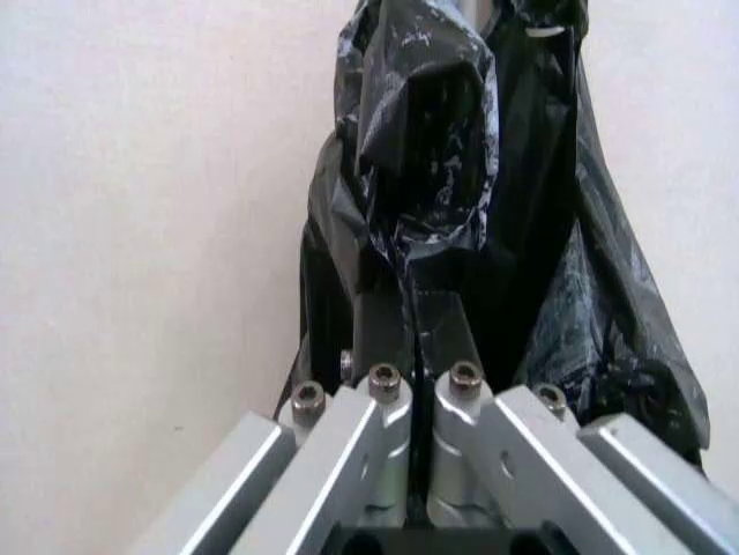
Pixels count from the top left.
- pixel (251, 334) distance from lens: 29.3 cm
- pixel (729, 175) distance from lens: 32.2 cm
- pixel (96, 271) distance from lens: 25.3 cm
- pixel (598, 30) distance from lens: 26.3 cm
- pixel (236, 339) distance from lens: 29.2 cm
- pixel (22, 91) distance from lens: 21.5 cm
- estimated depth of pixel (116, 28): 20.4 cm
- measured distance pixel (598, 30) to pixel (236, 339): 31.7 cm
